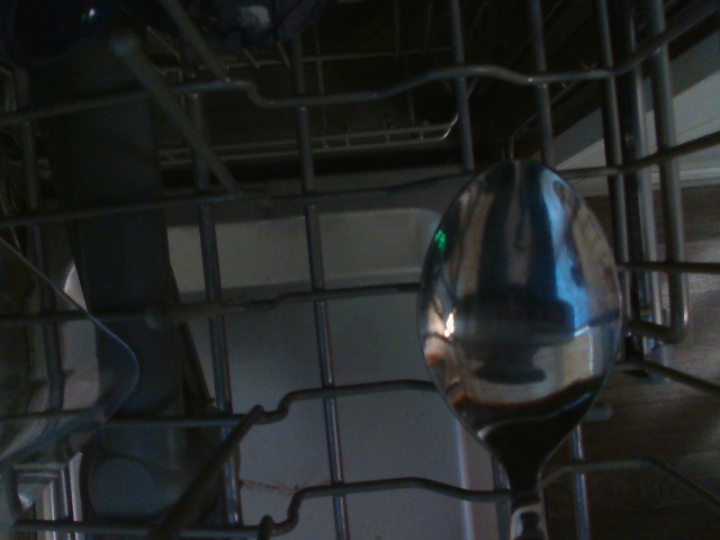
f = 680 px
Work out whether point (302, 341) or point (218, 171) is the more distant one.
Point (302, 341)
How far does the camera sit from point (224, 405), in cm?
20.0 cm
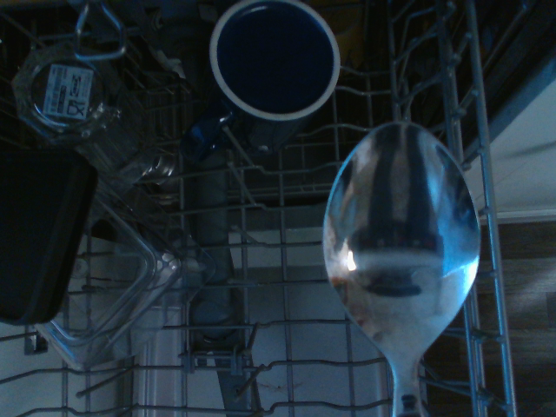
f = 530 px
Work out whether point (221, 301) or point (524, 354) is the more distant one.
Point (524, 354)
How far does the camera sit from point (185, 183), in cm?
43.8 cm
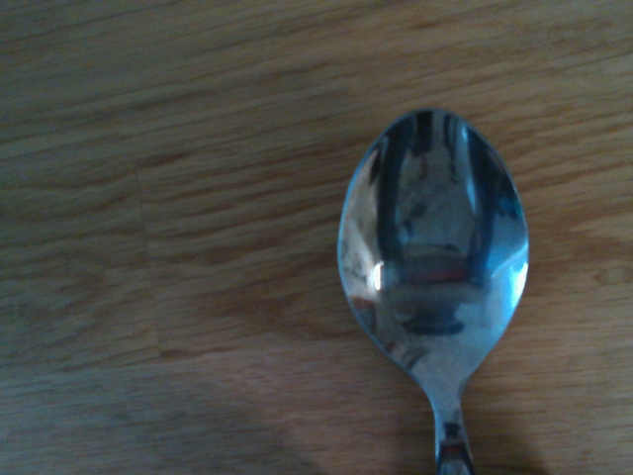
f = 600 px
Work out whether point (454, 256) or point (586, 158) is the more distant one.
Point (586, 158)
How far does the camera sit from point (135, 255), in cm?
15.0 cm
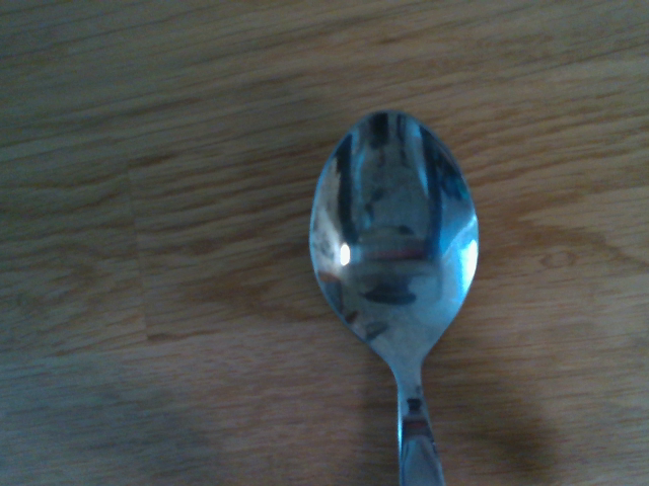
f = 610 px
Work out whether point (367, 274) or point (558, 28) is the more distant one.
Point (558, 28)
How far does the camera sit from point (453, 404), in cm?
16.4 cm
